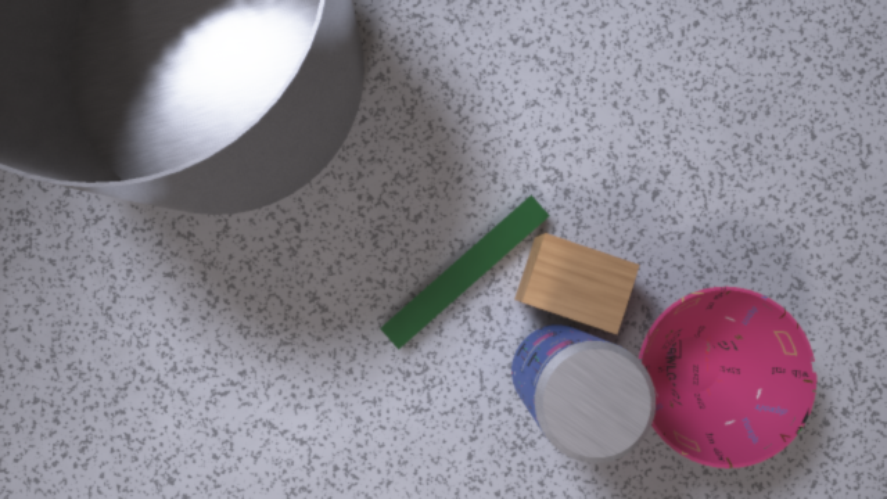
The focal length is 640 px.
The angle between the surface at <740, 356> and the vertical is 35°.
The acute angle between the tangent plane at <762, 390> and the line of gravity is 33°.
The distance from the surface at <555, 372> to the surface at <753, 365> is 18.5 cm.
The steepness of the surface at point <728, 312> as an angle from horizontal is 57°.
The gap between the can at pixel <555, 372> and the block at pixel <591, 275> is 0.6 cm.
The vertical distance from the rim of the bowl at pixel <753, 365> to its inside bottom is 5.6 cm.
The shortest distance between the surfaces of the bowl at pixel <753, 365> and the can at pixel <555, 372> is 0.8 cm.
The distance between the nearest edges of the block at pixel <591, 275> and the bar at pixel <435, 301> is 0.5 cm.
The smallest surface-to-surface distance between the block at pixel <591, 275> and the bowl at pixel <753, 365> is 1.7 cm.
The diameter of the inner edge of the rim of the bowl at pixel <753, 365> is 11.1 cm.
